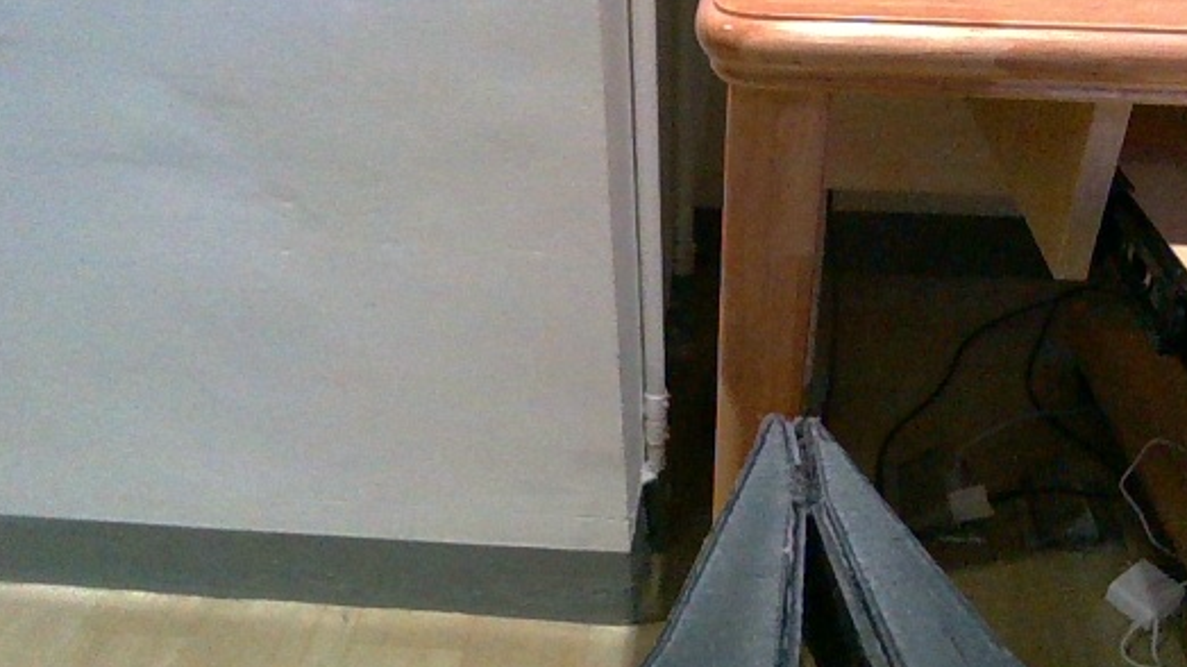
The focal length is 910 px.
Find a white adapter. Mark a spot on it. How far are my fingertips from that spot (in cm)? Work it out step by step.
Where the fingertips would meet: at (786, 450), depth ≈ 10.2 cm
White adapter: at (1145, 593), depth ≈ 95.9 cm
Forward = object depth − fingertip depth = 95.9 − 10.2 = 85.7 cm
Right of the fingertips ≈ 45.8 cm
Down from the fingertips ≈ 33.4 cm
Distance = √(forward² + right² + down²) = √(85.7² + 45.8² + 33.4²) = 102.8 cm
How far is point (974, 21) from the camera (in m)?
0.303
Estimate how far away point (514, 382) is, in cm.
79.0
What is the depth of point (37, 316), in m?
0.770
